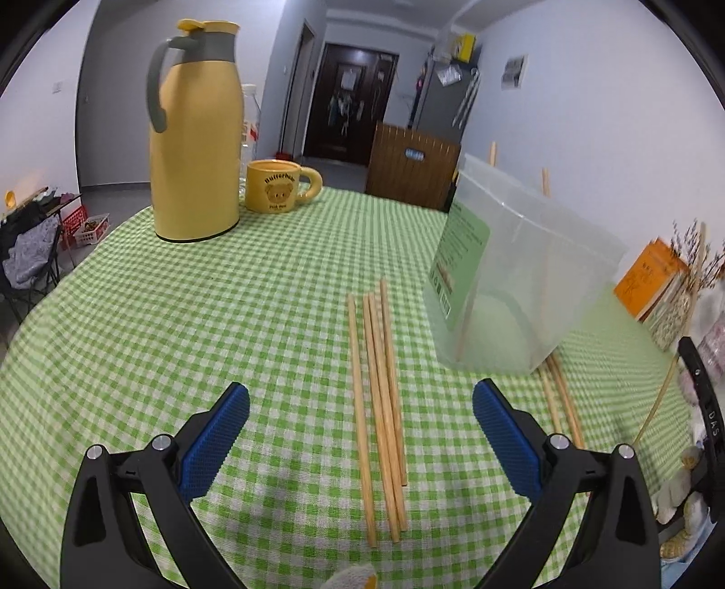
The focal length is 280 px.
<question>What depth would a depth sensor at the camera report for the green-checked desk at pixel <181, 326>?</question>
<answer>Estimated at 22.2 cm.</answer>
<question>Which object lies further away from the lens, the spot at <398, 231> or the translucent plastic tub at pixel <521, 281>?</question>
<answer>The spot at <398, 231> is further.</answer>
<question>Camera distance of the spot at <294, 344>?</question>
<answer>Close to 24.1 cm.</answer>
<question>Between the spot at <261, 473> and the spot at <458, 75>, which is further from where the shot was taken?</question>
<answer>Probably the spot at <458, 75>.</answer>
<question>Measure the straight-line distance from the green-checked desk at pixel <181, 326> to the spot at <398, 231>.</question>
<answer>38.6 cm or so.</answer>
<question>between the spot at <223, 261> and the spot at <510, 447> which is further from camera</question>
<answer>That's the spot at <223, 261>.</answer>
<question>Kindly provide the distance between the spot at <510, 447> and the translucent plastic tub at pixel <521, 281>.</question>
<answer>approx 14.8 cm</answer>
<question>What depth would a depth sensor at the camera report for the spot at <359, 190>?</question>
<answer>Looks like 313.6 cm.</answer>
